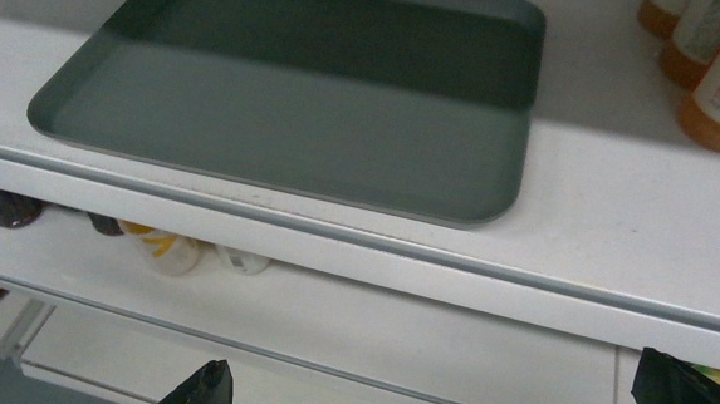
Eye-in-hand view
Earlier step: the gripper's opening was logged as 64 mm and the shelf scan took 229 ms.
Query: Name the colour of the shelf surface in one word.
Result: White
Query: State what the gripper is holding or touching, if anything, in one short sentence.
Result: The gripper is not visibly holding or touching anything.
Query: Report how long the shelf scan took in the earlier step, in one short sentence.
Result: The shelf scan took 229 ms.
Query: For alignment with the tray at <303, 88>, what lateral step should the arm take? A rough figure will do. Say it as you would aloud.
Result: left by seventy-six millimetres
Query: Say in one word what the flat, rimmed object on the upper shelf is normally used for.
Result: Carrying
